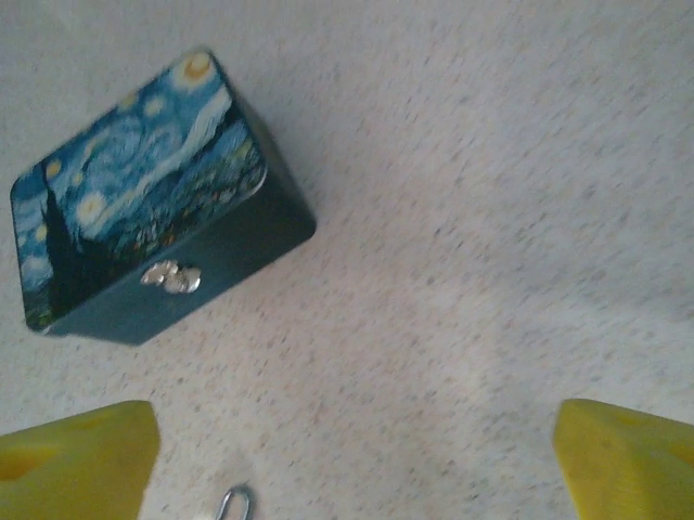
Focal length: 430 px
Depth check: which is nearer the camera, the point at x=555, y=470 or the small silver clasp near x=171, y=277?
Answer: point at x=555, y=470
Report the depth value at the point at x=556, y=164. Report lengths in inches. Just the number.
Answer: 10.0
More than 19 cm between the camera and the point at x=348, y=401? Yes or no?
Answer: yes
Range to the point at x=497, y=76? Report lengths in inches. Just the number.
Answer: 11.2
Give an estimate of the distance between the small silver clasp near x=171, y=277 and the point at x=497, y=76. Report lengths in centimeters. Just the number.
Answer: 24.8
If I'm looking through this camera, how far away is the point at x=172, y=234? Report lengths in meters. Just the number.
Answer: 0.232
